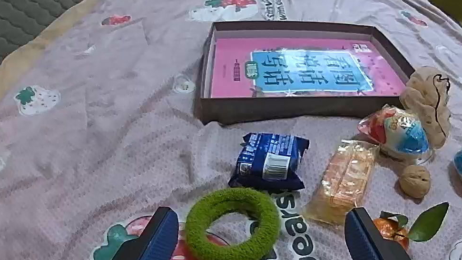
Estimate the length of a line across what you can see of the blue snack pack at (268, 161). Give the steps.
Physical span ≈ 5.5 cm
Endpoints: (237, 158), (298, 165)
Apparent span = √((298 - 237)² + (165 - 158)²) = 61 px
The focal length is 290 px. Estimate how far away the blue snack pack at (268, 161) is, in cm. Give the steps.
Distance = focal length · physical span / apparent span = 290 · 5.5 / 61 = 26.1 cm
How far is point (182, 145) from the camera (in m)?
0.297
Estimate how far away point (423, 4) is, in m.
0.686
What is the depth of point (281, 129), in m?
0.328
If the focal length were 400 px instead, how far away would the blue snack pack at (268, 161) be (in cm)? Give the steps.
Distance = focal length · physical span / apparent span = 400 · 5.5 / 61 = 36.1 cm
